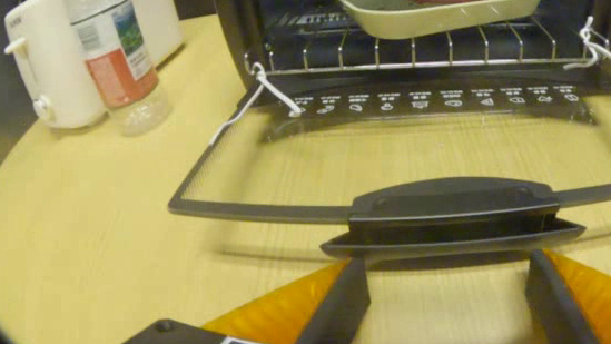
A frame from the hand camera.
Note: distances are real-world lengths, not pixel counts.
d(the spot at (397, 229), the spot at (179, 121)):
26.3 centimeters
the spot at (179, 121) observed depth:
33.8 centimeters
d(the spot at (272, 342), the spot at (136, 35)):
31.6 centimeters
the spot at (273, 37) depth estimate:
27.7 centimeters
